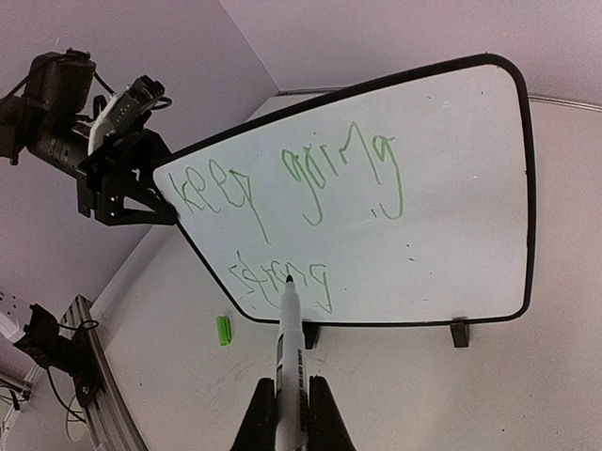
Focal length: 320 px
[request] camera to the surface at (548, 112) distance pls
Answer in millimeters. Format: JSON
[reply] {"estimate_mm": 342}
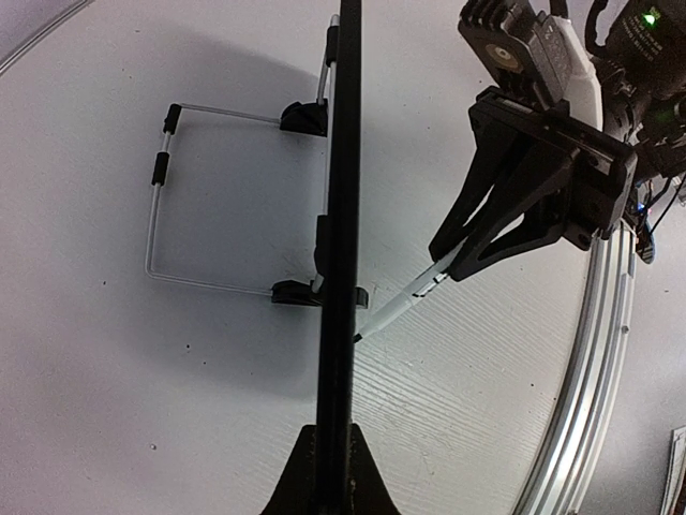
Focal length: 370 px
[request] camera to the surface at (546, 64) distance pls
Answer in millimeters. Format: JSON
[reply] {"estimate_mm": 111}
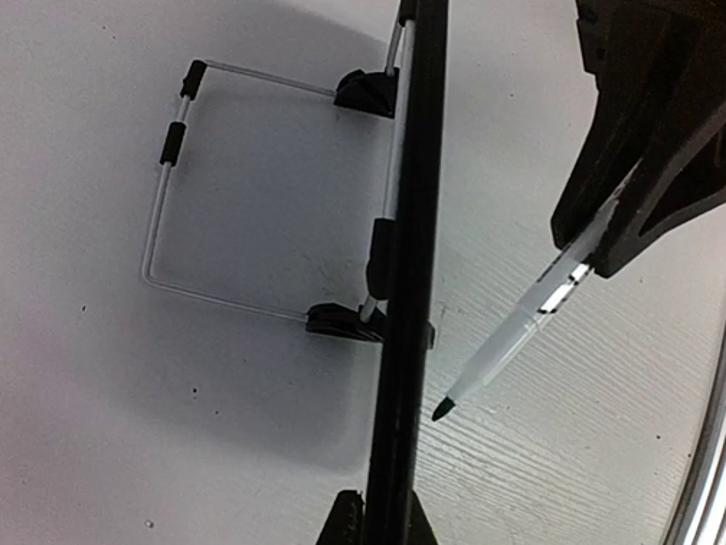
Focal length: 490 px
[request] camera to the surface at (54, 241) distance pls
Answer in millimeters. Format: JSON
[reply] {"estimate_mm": 261}
